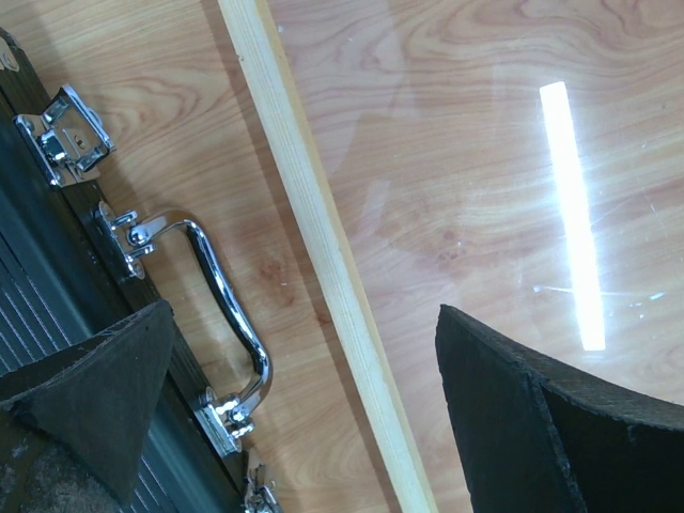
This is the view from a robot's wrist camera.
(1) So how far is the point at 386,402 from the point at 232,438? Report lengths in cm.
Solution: roughly 7.8 centimetres
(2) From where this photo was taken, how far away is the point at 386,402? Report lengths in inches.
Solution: roughly 9.3 inches
